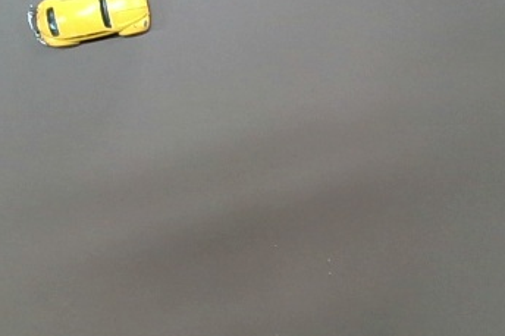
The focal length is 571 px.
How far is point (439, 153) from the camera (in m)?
0.602
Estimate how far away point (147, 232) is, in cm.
60.7
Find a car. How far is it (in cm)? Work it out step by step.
Pixel: (90, 15)
Endpoints: (32, 28), (148, 5)
Size in pixels = sqrt((148 - 32)^2 + (28 - 5)^2) = 118 px
Actual size ≈ 11.4 cm
Distance from the camera = focal length * actual size / size in pixels = 571 * 11.4 / 118 = 55.2 cm
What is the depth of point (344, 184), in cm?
60.5
